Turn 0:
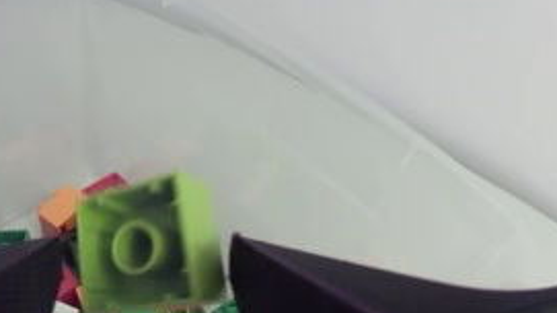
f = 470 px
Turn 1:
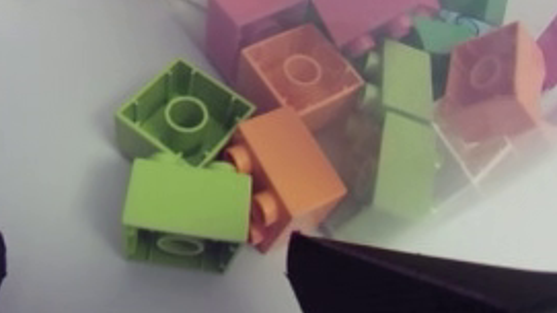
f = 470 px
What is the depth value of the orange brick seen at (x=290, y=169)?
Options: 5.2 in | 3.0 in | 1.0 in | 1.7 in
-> 5.2 in
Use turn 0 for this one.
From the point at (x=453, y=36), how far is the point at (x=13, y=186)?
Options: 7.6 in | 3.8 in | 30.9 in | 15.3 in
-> 15.3 in
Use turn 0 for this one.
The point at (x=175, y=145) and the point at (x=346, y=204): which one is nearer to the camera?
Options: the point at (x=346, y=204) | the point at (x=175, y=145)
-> the point at (x=346, y=204)
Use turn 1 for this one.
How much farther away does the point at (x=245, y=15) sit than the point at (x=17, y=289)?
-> 1.1 in
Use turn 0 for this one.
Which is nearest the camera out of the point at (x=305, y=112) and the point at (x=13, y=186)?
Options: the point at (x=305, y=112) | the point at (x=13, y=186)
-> the point at (x=305, y=112)
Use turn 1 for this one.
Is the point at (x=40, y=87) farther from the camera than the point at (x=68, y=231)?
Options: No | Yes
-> Yes
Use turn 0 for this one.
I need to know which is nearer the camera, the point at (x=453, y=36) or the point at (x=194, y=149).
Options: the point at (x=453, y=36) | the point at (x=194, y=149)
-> the point at (x=194, y=149)
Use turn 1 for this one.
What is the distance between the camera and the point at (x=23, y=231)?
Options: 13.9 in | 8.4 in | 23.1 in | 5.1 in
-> 5.1 in
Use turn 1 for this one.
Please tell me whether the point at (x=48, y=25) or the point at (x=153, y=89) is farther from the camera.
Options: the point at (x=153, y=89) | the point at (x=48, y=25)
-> the point at (x=48, y=25)
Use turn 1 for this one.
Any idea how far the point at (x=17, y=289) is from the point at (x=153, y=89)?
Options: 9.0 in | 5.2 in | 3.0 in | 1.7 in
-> 3.0 in
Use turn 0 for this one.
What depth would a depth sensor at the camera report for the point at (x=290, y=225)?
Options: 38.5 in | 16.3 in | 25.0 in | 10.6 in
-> 10.6 in
